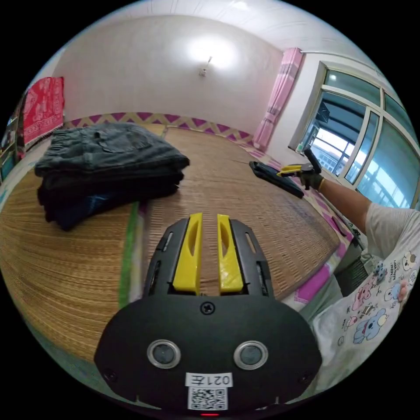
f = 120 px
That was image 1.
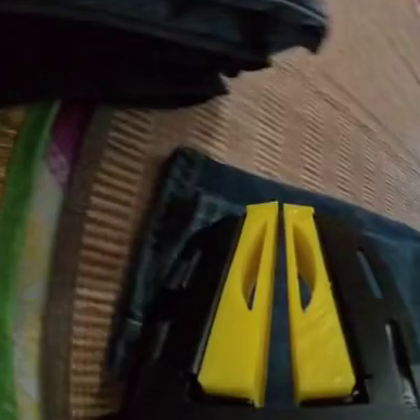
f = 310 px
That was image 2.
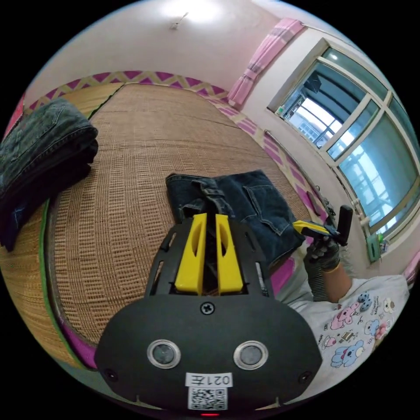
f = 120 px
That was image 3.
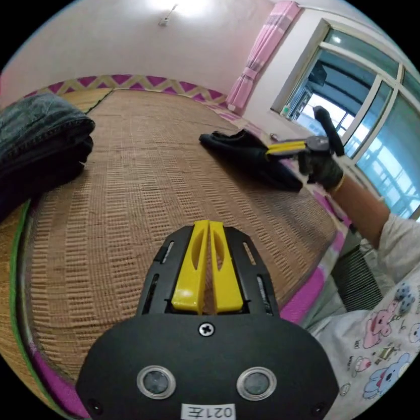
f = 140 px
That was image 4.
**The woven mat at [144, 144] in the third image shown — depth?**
The woven mat at [144, 144] in the third image shown sits 31.6 centimetres from the camera.

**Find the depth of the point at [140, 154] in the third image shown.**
The camera sees the point at [140, 154] in the third image shown at a depth of 29.2 centimetres.

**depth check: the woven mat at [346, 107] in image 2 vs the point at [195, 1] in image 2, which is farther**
For the woven mat at [346, 107] in image 2 versus the point at [195, 1] in image 2, the deeper object is the woven mat at [346, 107] in image 2.

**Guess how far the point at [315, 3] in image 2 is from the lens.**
The camera depth at the point at [315, 3] in image 2 is 16.1 centimetres.

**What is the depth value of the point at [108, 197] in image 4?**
The depth of the point at [108, 197] in image 4 is 21.7 centimetres.

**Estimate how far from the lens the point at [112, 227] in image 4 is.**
The point at [112, 227] in image 4 lies at roughly 18.6 centimetres from the camera.

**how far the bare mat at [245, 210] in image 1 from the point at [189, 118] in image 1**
The vector from the bare mat at [245, 210] in image 1 to the point at [189, 118] in image 1 has a length of 185.1 centimetres.

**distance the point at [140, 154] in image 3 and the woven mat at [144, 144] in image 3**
Measured point to point, the point at [140, 154] in image 3 and the woven mat at [144, 144] in image 3 are 5.5 centimetres apart.

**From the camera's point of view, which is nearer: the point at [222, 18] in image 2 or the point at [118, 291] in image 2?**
Between the point at [222, 18] in image 2 and the point at [118, 291] in image 2, the one that comes first in depth is the point at [222, 18] in image 2.

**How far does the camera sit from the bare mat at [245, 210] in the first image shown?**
The bare mat at [245, 210] in the first image shown sits 41.8 centimetres from the camera.

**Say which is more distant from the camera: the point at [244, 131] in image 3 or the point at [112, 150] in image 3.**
Between the point at [244, 131] in image 3 and the point at [112, 150] in image 3, the one lying at greater depth is the point at [244, 131] in image 3.

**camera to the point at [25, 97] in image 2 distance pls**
The range from the camera to the point at [25, 97] in image 2 is 15.3 centimetres.

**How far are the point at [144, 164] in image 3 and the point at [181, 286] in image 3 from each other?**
The point at [181, 286] in image 3 lies at a distance from the point at [144, 164] in image 3 of about 32.1 centimetres.

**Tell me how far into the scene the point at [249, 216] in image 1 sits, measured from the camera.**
The depth of the point at [249, 216] in image 1 is 39.7 centimetres.

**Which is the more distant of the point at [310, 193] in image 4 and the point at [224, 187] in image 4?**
Seen from the camera, of the point at [310, 193] in image 4 and the point at [224, 187] in image 4 the further one is the point at [310, 193] in image 4.

